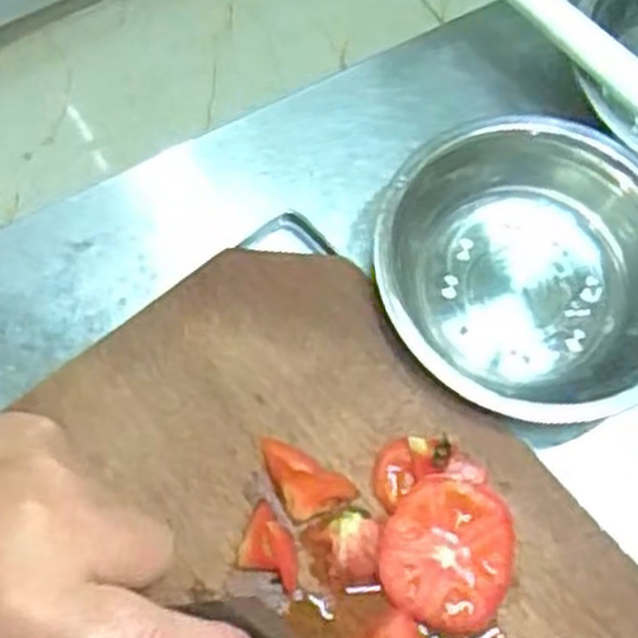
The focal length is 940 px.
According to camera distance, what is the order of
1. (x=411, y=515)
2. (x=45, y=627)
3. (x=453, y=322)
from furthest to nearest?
(x=453, y=322) > (x=411, y=515) > (x=45, y=627)

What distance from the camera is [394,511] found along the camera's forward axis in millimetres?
471

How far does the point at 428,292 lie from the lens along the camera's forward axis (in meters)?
0.563

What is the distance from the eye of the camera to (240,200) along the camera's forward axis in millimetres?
581

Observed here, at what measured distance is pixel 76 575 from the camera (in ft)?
0.965

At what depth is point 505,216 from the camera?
57.5cm

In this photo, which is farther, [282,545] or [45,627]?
[282,545]

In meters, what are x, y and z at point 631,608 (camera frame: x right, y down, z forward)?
(0.147, 0.135, 0.471)

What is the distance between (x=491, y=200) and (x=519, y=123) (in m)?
0.051

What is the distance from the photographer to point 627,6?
586mm

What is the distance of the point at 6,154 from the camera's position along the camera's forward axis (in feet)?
4.905

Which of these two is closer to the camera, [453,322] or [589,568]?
[589,568]

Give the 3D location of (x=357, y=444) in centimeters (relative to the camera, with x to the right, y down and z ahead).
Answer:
(2.0, 6.3, 49.7)

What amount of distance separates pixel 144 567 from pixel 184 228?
0.296m

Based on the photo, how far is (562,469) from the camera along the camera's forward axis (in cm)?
53.6

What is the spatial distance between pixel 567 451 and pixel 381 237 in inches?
6.21

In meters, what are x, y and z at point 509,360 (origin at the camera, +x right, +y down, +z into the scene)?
(0.109, 0.023, 0.549)

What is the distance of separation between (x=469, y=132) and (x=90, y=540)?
33.5cm

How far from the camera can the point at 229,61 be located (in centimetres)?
164.7

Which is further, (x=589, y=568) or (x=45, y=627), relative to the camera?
(x=589, y=568)

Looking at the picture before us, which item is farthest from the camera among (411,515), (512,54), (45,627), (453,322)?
(512,54)

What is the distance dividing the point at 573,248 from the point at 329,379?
175 mm

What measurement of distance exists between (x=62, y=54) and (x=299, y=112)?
112.4cm
